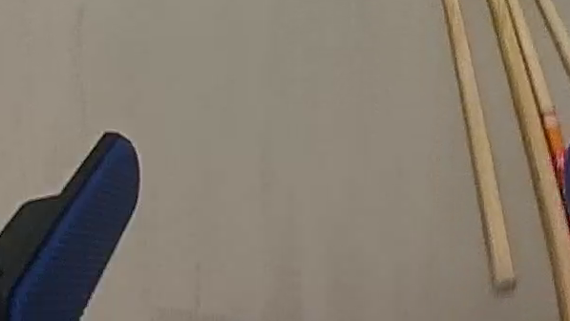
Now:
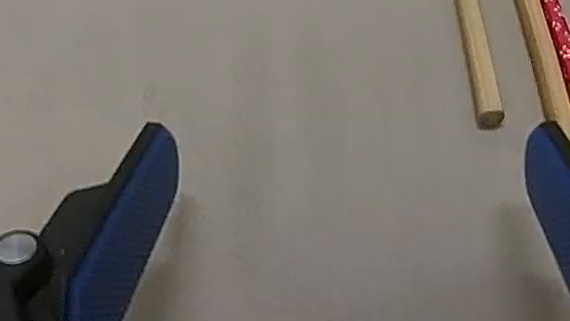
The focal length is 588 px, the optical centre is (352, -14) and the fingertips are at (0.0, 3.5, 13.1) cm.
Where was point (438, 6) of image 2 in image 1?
[458, 176]
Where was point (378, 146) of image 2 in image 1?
[403, 315]
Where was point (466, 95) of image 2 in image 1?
[482, 261]
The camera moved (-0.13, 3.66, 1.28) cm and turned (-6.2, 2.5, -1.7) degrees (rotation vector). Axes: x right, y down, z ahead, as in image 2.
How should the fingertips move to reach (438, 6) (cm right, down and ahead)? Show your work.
In image 1: (458, 176)
Lens distortion: too large to triangulate
Estimated depth: about 17.7 cm
Right of the camera = (x - centre x) * depth / focal length = (438 - 352) * 17.7 / 588 = 2.6 cm
Down from the camera = (y - centre y) * depth / focal length = (6 - (-14)) * 17.7 / 588 = 0.6 cm
Offset = (right, down, depth) - fingertips = (2.6, 0.6, 17.7) - (0.0, 3.5, 13.1) = (2.6, -2.9, 4.6) cm
Between the fingers? no
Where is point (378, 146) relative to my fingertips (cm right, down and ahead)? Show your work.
In image 1: (403, 315)
Lens distortion: too large to triangulate
Estimated depth: about 14.3 cm
Right of the camera = (x - centre x) * depth / focal length = (378 - 352) * 14.3 / 588 = 0.6 cm
Down from the camera = (y - centre y) * depth / focal length = (146 - (-14)) * 14.3 / 588 = 3.9 cm
Offset = (right, down, depth) - fingertips = (0.6, 3.9, 14.3) - (0.0, 3.5, 13.1) = (0.6, 0.4, 1.2) cm
Between the fingers? maybe
